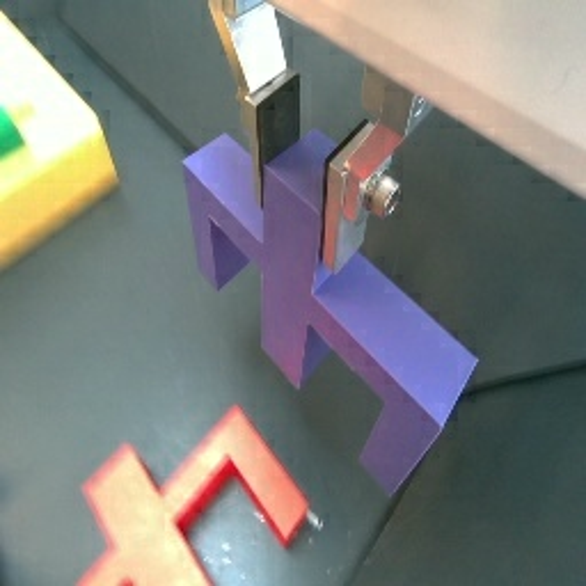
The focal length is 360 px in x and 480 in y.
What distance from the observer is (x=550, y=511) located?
0.189 meters

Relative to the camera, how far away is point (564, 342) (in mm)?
239

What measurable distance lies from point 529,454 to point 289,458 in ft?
0.506

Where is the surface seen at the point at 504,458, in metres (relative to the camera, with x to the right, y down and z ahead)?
(0.137, 0.079, 0.223)

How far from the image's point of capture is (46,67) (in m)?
0.376

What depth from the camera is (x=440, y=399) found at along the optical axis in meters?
0.137

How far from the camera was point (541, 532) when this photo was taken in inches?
7.27

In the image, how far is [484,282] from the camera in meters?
0.261

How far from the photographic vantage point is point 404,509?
0.236 m

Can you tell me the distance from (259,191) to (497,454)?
0.652 feet

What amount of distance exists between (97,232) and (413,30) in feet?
1.157

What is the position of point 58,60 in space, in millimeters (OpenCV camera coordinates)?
(-312, -238, 484)

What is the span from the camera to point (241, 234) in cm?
18.1

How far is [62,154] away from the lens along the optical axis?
326mm

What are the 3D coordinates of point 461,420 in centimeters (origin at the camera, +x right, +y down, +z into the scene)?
(12.9, 7.1, 26.2)

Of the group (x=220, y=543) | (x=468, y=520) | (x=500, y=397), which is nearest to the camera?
(x=468, y=520)

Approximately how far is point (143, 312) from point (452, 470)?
0.851 ft

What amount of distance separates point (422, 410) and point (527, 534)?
0.110m

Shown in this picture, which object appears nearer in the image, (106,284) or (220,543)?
(220,543)

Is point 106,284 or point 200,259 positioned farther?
point 106,284

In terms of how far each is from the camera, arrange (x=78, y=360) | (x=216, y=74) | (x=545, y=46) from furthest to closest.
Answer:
1. (x=216, y=74)
2. (x=78, y=360)
3. (x=545, y=46)

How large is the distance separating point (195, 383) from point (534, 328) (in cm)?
25.1

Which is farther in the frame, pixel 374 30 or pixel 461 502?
pixel 461 502
